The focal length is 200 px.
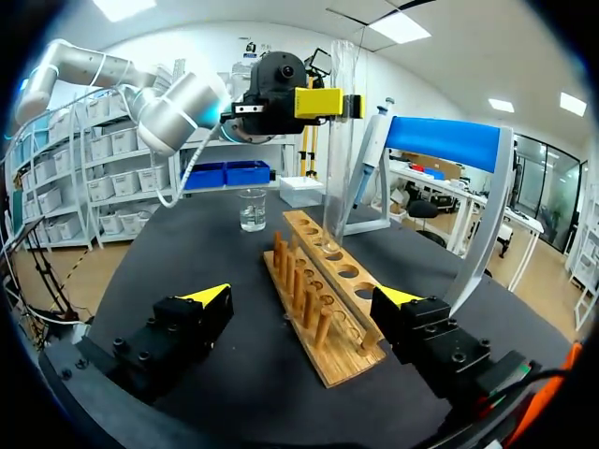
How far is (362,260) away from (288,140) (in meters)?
1.674

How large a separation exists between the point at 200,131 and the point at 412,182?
3106 mm

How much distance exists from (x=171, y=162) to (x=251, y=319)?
5.827ft

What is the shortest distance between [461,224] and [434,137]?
5.477 feet

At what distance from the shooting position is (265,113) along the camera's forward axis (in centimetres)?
18.9

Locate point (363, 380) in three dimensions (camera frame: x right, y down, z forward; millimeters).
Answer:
(60, 161, 140)

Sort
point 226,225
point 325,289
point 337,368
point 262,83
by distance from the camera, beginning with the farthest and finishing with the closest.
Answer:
point 226,225, point 325,289, point 262,83, point 337,368

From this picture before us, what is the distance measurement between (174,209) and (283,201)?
36.6 cm

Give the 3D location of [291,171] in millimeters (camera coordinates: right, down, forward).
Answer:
(-144, -556, 2296)

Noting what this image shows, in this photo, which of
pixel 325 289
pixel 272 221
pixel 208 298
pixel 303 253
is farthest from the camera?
pixel 272 221

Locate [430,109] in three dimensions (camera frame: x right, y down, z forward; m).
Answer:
(2.633, -2.265, 3.025)

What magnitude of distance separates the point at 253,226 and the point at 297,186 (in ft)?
0.656

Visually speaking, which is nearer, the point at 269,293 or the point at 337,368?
the point at 337,368

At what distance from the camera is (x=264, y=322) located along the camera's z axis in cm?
21.3

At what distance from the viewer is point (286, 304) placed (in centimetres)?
22.8

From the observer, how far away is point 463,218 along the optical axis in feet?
4.518

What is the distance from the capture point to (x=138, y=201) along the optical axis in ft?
5.437

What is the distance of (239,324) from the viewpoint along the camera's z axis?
20.5 centimetres

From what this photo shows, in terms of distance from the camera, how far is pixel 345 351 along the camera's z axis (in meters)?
0.164

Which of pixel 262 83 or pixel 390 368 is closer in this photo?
pixel 390 368

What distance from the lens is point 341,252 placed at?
0.692 ft

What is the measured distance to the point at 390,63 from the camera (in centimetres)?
235.2

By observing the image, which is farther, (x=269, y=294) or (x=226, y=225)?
(x=226, y=225)
